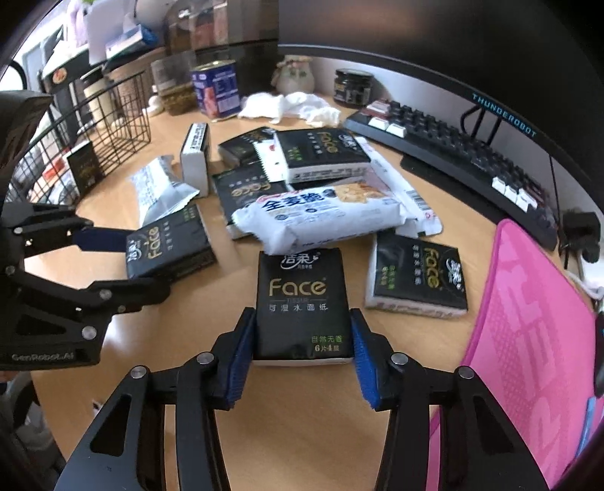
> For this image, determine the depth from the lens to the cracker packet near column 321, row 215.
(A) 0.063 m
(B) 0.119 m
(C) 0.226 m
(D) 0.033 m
B
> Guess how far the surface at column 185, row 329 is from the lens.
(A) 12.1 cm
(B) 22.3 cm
A
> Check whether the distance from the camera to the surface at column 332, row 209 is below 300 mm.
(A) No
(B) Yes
B
